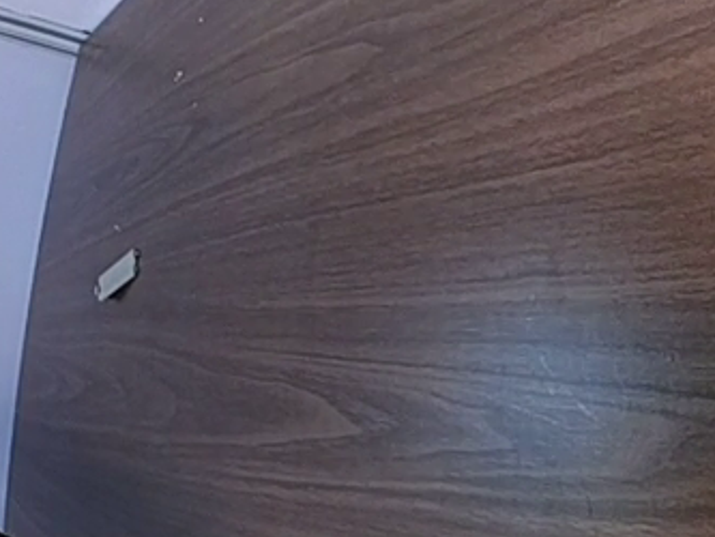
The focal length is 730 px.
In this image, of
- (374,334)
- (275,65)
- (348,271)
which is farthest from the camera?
(275,65)

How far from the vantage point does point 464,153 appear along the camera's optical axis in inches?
11.72

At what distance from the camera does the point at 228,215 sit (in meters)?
0.45

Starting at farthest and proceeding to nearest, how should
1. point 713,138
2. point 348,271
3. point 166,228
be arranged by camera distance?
1. point 166,228
2. point 348,271
3. point 713,138

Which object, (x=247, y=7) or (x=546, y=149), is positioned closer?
(x=546, y=149)

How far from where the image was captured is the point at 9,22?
2.816 feet

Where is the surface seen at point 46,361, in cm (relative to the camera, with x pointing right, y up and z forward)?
(-32.1, -9.2, 70.1)

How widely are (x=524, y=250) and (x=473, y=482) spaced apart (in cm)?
8.7

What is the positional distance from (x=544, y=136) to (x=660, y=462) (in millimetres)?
126

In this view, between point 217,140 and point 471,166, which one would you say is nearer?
point 471,166

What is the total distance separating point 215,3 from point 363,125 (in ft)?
0.85

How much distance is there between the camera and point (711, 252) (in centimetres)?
20.6

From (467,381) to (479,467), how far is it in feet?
0.11

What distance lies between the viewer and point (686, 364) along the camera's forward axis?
204mm

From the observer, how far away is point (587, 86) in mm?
255

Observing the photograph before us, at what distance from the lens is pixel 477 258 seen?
0.28 m

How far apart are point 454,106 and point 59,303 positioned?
1.757 ft

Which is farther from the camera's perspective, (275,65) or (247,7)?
(247,7)

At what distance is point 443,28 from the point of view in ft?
1.06

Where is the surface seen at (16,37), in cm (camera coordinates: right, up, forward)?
(-45.0, 32.4, 87.8)

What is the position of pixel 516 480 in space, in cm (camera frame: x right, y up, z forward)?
(5.6, -7.2, 24.2)

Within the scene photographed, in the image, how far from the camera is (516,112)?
0.28m

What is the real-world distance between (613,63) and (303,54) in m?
0.21
